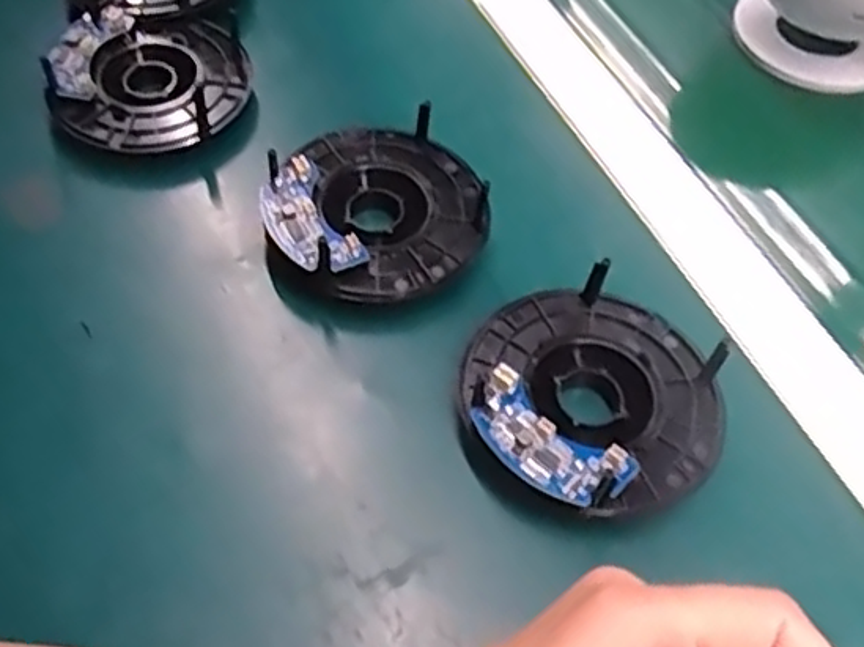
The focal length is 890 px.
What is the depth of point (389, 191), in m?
0.39
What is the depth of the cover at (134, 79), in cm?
45.7
